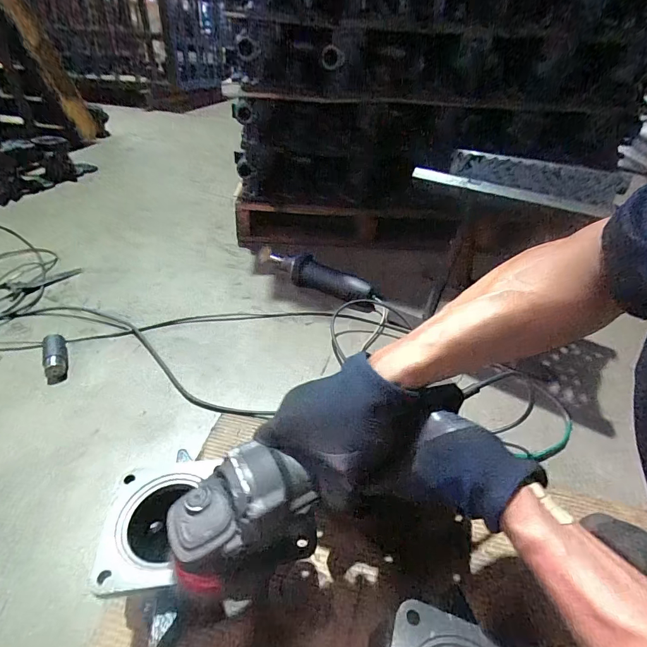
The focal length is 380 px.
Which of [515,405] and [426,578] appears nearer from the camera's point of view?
[426,578]

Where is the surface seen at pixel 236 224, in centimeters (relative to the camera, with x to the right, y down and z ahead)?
(-24.0, -27.4, 105.8)

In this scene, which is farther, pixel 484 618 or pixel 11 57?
pixel 11 57

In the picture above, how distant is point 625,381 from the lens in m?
0.711

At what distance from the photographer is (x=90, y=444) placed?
21.59 inches

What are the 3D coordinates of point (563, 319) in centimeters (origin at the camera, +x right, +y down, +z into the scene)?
(19.2, -0.3, 30.5)

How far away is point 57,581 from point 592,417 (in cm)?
78.6

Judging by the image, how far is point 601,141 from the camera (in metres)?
1.039

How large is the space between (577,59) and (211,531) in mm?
1115

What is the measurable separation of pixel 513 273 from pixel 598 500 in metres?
0.409

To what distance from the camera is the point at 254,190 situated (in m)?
1.017

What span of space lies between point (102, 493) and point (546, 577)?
0.495 meters

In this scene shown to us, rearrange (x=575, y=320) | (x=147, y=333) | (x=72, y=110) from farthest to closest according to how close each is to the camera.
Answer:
1. (x=72, y=110)
2. (x=147, y=333)
3. (x=575, y=320)

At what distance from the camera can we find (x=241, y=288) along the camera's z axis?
879 millimetres

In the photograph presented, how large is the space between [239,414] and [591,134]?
3.711 ft

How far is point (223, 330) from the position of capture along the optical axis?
0.762 metres

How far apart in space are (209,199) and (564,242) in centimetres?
123.0

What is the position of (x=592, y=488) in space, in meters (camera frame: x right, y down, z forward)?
(0.379, 0.232, 0.537)

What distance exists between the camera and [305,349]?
2.417ft

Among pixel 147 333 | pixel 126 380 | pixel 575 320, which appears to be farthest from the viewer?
pixel 147 333

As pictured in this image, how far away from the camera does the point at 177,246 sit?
1.020 m

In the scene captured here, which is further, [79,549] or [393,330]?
[393,330]

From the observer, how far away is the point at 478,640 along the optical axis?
293mm
